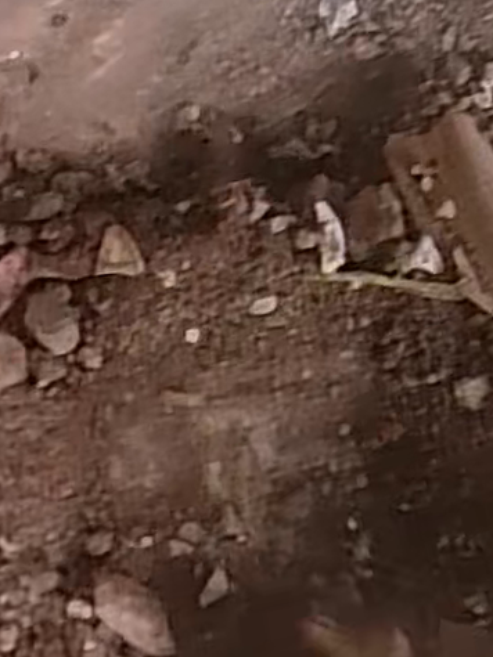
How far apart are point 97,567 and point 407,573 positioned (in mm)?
264

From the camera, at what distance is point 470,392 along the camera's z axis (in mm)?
904

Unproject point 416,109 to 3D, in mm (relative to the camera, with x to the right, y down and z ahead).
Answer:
(174, -223, 979)

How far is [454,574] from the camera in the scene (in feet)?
2.826

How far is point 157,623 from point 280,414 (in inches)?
8.31

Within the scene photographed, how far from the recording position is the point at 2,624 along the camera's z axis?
34.40 inches

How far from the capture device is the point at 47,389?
0.939m

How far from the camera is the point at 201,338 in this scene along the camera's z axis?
3.200 feet

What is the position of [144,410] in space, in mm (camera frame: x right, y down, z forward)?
(-95, 74, 960)

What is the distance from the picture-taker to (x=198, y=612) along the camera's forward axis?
2.978ft

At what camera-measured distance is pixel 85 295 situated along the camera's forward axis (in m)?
0.967

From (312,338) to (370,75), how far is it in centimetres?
29.0

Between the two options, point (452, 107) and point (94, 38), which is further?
point (94, 38)

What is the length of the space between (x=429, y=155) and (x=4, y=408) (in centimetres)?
46.6

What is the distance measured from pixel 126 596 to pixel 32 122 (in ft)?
1.623

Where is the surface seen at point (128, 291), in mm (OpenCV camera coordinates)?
(-114, -37, 964)

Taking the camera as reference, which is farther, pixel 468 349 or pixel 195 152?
pixel 195 152

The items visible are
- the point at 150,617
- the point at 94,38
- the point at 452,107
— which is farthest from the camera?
the point at 94,38

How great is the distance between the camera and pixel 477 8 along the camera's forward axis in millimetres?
988

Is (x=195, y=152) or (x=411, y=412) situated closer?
(x=411, y=412)

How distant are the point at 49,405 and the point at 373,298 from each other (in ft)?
1.034

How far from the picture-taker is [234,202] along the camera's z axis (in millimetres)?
960

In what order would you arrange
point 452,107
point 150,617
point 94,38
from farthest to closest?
1. point 94,38
2. point 452,107
3. point 150,617
